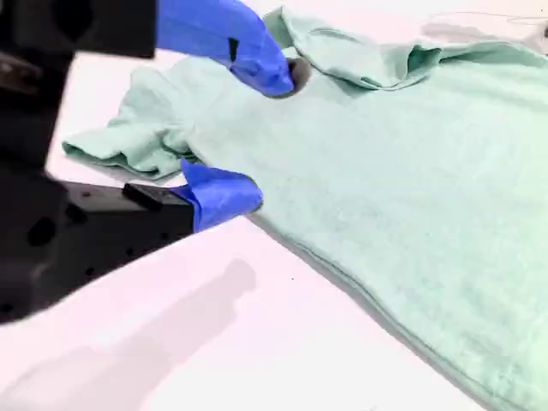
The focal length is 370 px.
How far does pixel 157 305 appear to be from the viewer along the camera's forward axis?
0.145 meters

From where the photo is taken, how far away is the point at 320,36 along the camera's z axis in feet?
1.031

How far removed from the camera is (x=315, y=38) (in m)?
0.311

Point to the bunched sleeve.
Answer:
(129,145)

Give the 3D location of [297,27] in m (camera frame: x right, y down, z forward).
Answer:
(0.004, -0.159, 0.316)

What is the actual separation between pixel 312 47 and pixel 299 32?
0.075ft

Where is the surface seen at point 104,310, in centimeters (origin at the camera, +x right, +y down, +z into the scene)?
(-7.2, 4.8, 14.4)

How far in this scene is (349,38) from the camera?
1.027 ft

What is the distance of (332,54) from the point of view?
297mm

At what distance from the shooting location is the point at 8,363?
0.426ft

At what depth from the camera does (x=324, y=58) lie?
0.959 feet

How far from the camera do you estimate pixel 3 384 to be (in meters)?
0.125
